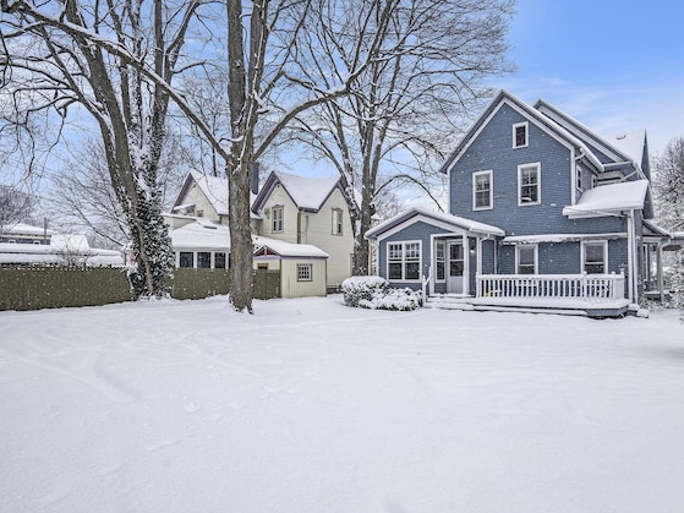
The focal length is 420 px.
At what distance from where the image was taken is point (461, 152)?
1800cm

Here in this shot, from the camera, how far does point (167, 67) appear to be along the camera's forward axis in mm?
16558

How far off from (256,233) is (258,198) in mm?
2262

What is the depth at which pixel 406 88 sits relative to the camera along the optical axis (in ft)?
58.2

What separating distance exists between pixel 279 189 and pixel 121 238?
40.9 feet

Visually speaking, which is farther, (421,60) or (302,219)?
(302,219)

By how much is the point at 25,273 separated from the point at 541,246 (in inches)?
730

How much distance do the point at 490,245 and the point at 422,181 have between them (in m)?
4.89

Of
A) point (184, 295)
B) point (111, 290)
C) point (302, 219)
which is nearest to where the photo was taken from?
point (111, 290)

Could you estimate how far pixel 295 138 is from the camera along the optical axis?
20.1 m

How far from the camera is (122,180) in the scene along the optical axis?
52.7 feet

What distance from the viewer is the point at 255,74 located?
11532 mm

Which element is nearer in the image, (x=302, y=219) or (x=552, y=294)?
(x=552, y=294)

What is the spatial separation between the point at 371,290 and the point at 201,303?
725 cm

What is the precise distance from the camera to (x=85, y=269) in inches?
619

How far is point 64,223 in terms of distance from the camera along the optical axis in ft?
84.1

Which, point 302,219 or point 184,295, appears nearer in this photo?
point 184,295

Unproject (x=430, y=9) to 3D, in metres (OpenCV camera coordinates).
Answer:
(3.17, -8.88, 14.92)

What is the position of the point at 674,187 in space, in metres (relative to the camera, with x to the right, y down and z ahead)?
(17.58, -3.62, 21.68)

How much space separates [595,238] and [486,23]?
336 inches

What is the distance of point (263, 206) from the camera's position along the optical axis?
27.6 metres

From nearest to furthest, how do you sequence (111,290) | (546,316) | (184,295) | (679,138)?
(546,316), (111,290), (184,295), (679,138)

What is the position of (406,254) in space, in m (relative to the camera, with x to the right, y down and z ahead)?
(2.79, -0.11, 17.86)
